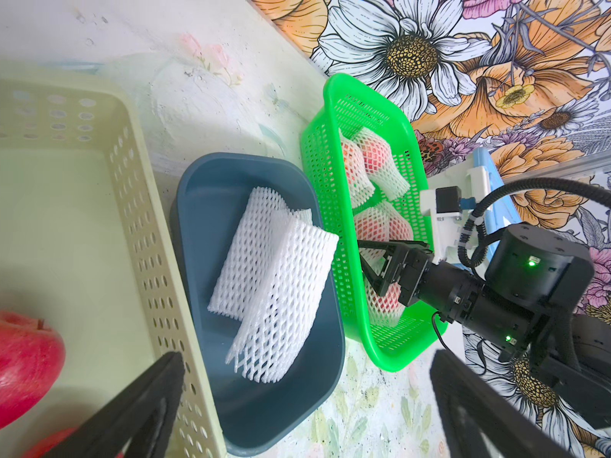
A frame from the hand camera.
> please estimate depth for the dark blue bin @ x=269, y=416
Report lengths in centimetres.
25.0 cm, roughly.
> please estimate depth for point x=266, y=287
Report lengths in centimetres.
23.6 cm, roughly.
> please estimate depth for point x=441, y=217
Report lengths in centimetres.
32.2 cm, roughly.
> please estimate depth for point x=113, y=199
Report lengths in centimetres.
22.8 cm, roughly.
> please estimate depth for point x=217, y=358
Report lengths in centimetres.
26.6 cm, roughly.
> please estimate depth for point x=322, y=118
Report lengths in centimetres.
34.5 cm, roughly.
